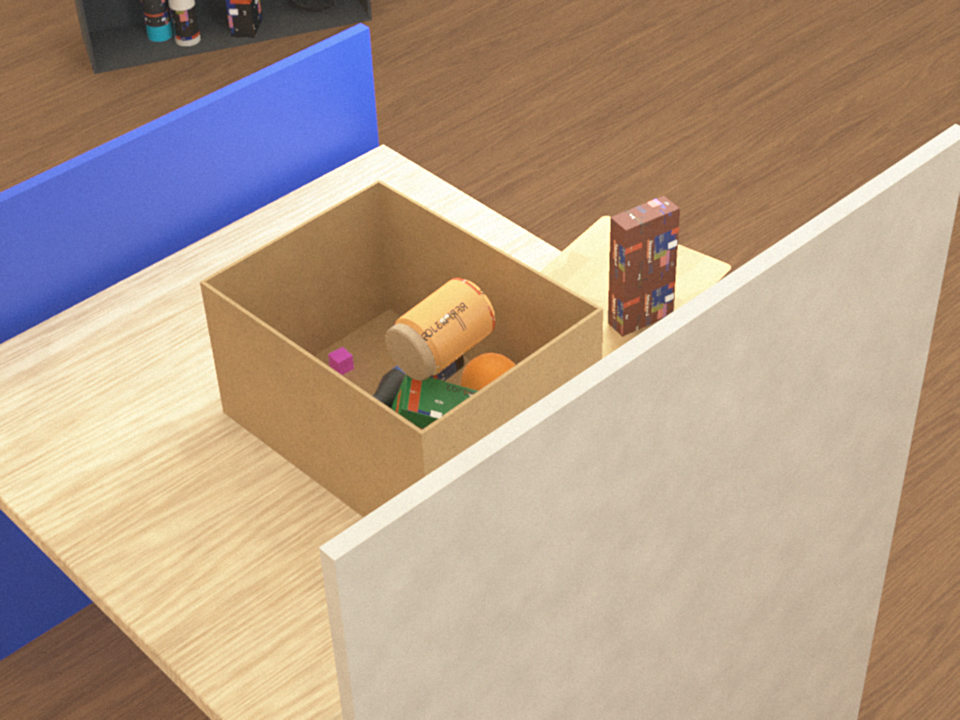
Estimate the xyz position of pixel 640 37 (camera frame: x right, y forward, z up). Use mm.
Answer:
(395, 4061, 794)

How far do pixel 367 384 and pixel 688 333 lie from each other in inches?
29.37

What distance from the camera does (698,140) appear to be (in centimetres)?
371.0

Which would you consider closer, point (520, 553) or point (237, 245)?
point (520, 553)

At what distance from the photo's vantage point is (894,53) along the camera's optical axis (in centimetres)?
396.7

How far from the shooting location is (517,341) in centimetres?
213.5

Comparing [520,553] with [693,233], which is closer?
[520,553]

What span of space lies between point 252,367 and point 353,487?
199 millimetres

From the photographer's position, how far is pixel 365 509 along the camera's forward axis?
201.4 cm

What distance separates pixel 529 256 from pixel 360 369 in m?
0.340

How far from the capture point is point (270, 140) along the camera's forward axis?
251.4cm

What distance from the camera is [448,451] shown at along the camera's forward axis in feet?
6.144

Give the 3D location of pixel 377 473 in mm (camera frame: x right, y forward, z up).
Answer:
(-121, 1943, -134)

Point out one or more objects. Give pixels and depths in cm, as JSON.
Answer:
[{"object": "block", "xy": [341, 361], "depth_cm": 221.2}, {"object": "box", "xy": [642, 265], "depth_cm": 220.9}]

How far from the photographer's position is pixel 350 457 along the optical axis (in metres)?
1.974

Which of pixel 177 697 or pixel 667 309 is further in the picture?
pixel 177 697

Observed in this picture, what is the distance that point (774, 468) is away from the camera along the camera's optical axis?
1827 millimetres

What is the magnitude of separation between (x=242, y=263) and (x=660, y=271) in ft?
1.863
